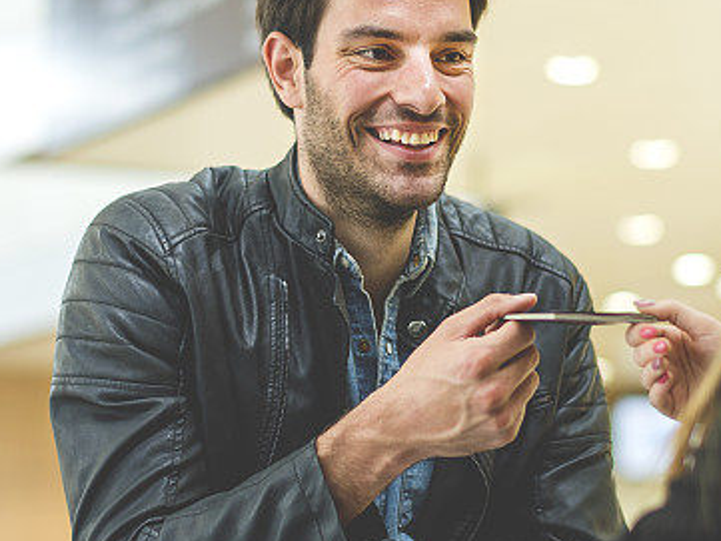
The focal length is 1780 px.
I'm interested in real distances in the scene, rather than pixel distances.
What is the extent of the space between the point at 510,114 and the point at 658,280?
366 cm

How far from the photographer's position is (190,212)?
68.5 inches

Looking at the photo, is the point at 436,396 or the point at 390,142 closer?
the point at 436,396

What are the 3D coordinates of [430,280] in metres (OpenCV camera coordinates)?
(0.07, 0.01, 1.79)

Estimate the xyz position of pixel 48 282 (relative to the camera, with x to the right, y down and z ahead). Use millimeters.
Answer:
(-1448, 54, 8338)

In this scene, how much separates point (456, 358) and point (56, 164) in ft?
15.8

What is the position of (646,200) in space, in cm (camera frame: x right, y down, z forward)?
(114, -28, 709)

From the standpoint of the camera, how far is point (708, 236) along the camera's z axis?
25.9 feet

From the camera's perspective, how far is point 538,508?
5.78 ft

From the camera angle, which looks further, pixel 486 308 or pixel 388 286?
pixel 388 286

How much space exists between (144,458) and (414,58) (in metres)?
0.46

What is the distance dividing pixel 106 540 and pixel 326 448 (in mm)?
227

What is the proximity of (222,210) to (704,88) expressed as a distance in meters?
3.81

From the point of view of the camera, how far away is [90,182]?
806 centimetres

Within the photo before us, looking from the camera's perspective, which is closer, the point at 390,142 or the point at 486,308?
the point at 486,308

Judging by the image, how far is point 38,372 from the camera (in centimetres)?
1033

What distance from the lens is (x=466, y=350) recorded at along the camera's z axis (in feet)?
4.50

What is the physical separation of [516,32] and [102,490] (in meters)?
3.31

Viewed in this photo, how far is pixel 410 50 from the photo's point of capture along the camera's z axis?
171 cm

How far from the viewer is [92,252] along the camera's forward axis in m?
1.69

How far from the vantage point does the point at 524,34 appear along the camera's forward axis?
4.73 meters
